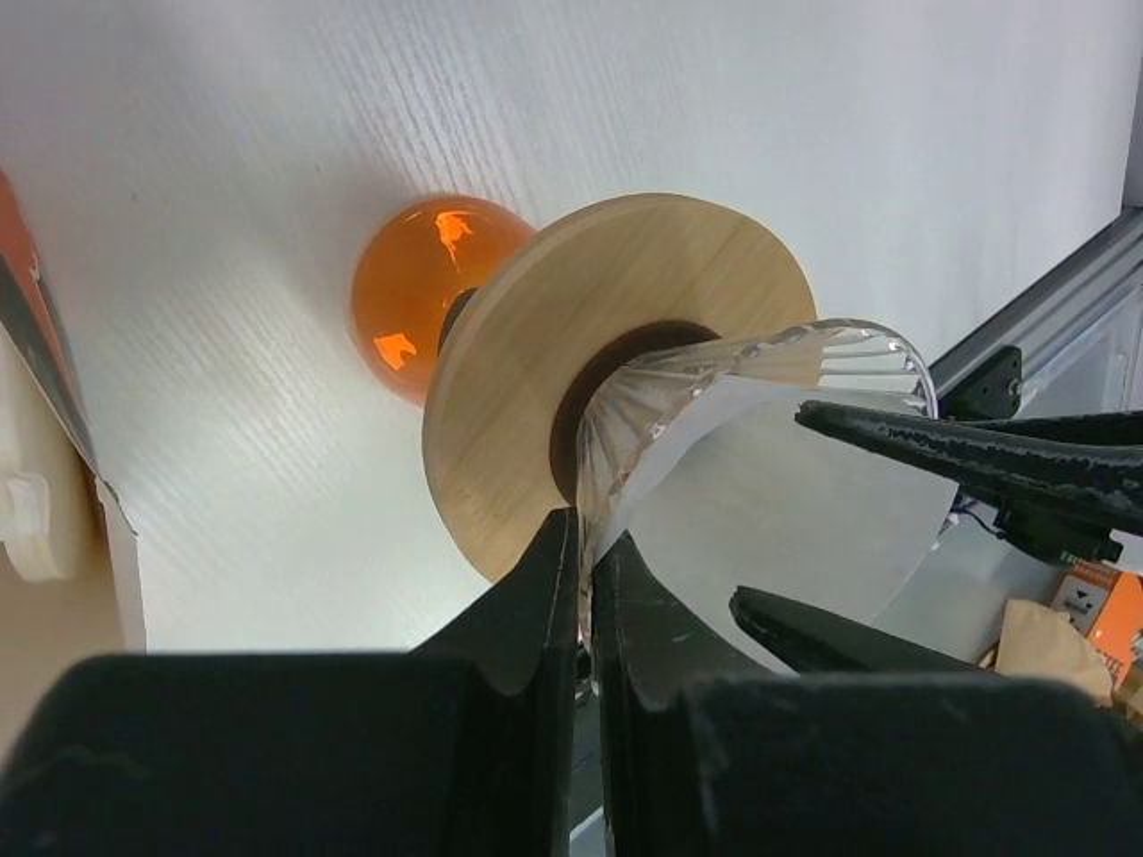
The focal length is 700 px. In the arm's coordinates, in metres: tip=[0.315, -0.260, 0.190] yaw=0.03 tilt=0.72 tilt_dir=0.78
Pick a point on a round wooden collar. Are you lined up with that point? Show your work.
Round wooden collar: at (629, 263)
Spot straight below the gripper: (519, 466)
Gap right in the picture ≈ 0.031 m
Gap up in the picture ≈ 0.047 m
Picture right, in the arm's axes = (cos(yaw), sin(yaw)) = (cos(0.03), sin(0.03)) = (1.000, 0.030)
Picture up, in the arm's axes = (-sin(yaw), cos(yaw)) = (-0.030, 1.000)
Move = gap right × picture right + gap up × picture up = 0.031 × (1.000, 0.030) + 0.047 × (-0.030, 1.000) = (0.030, 0.048) m
Target = tip + move = (0.315, -0.260) + (0.030, 0.048) = (0.345, -0.212) m
Length of the move = √(0.030² + 0.048²) = 0.057 m
Lined up (within 0.02 m)? 0.057 ≥ 0.02, so no
